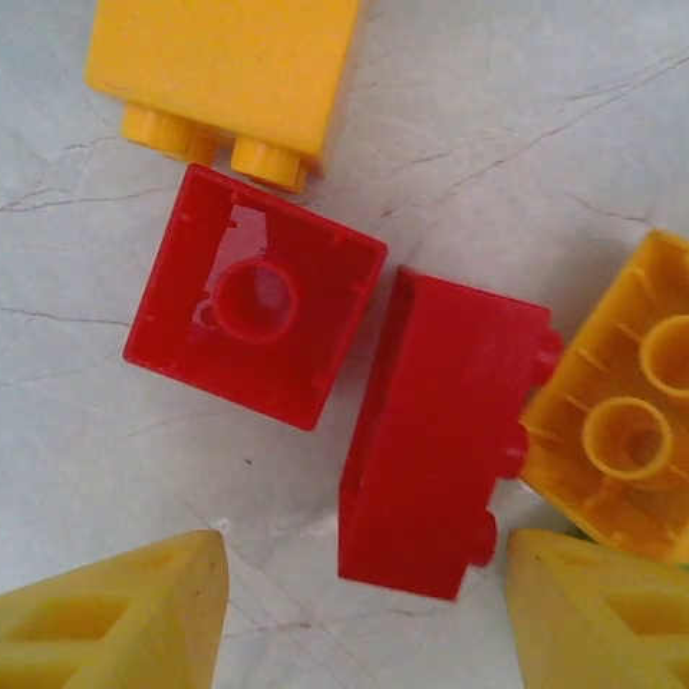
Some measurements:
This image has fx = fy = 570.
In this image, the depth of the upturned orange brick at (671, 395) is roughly 8.8 cm.
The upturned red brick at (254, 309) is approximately 3.1 cm in width.
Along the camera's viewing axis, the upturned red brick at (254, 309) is 8.8 cm out.
